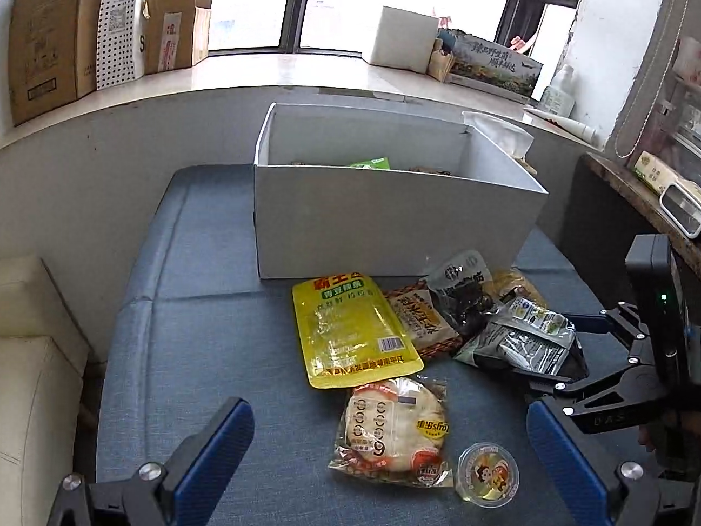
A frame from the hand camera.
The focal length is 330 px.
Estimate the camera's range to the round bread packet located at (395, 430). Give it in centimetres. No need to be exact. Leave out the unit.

22

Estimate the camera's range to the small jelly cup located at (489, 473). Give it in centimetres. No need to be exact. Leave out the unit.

19

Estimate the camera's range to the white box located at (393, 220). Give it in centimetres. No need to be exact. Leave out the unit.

29

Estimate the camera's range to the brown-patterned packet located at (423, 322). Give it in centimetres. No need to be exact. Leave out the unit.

29

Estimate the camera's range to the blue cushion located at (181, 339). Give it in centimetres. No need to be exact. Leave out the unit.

24

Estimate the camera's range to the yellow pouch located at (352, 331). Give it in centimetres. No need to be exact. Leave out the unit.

26

